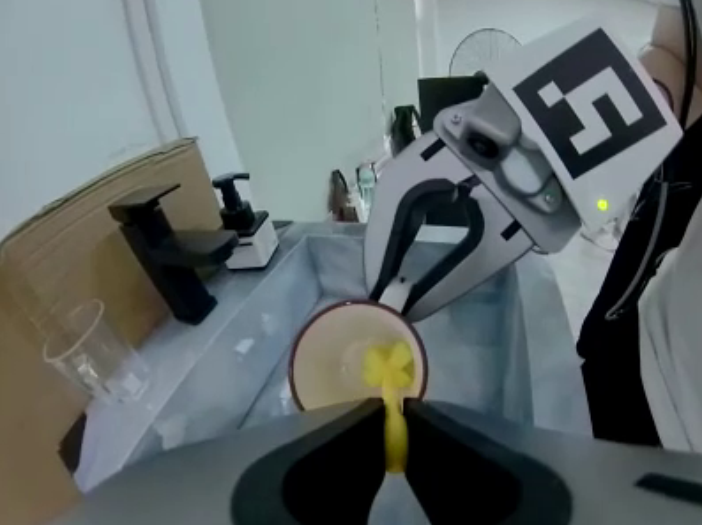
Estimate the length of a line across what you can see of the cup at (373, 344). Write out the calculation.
Physical size ~ 7.2 cm
Endpoints: (293, 353), (420, 340)
Size in the image = sqrt((420 - 293)**2 + (353 - 340)**2) = 128 px
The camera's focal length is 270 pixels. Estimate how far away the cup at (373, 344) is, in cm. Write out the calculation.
Distance = focal length * physical size / size in the image = 270 * 7.2 / 128 = 15.2 cm
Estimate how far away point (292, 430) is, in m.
0.075
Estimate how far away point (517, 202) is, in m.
0.139
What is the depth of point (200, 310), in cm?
30.3
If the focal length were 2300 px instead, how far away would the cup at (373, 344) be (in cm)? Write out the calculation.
Distance = focal length * physical size / size in the image = 2300 * 7.2 / 128 = 129.4 cm
